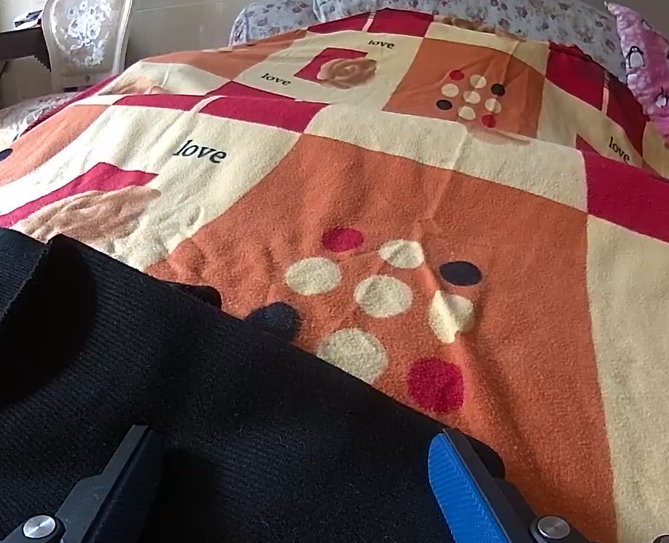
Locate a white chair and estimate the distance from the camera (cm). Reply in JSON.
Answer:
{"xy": [90, 24], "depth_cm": 131.8}

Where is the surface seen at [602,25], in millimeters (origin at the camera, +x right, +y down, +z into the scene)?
(650, -603, 819)

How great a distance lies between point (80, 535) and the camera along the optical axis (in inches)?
2.35

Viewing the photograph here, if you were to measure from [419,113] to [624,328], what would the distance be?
549 mm

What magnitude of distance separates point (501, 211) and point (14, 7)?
98.90 inches

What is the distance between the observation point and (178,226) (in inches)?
11.38

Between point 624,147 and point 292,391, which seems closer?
point 292,391

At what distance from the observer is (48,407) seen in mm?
110

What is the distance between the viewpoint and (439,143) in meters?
0.374

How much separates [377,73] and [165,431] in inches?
31.63

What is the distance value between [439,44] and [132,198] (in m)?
0.758

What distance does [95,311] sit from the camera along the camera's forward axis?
132 mm

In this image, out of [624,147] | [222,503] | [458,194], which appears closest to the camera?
[222,503]

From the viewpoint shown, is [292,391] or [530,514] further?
[292,391]

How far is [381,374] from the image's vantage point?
18.2 cm

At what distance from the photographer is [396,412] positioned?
124 millimetres

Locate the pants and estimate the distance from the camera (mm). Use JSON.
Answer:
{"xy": [155, 388], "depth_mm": 118}

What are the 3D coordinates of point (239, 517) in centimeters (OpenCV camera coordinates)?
(-2.2, 5.9, 9.5)

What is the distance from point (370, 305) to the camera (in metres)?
0.225
